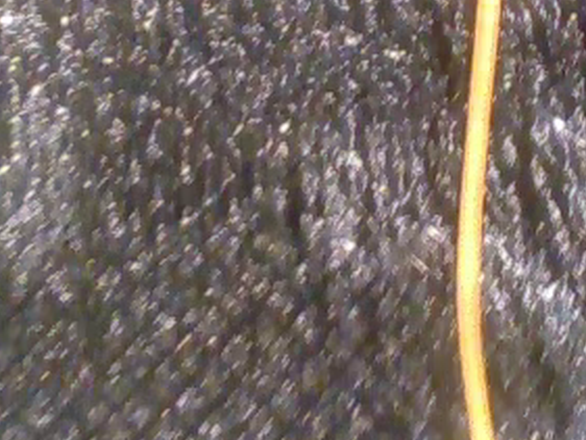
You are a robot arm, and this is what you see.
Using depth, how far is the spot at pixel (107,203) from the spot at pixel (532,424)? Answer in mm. 126
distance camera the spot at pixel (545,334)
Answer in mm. 336
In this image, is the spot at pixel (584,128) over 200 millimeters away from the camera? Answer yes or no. yes
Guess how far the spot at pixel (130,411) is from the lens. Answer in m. 0.326
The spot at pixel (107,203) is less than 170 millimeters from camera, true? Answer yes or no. no
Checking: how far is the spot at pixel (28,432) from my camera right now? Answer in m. 0.324
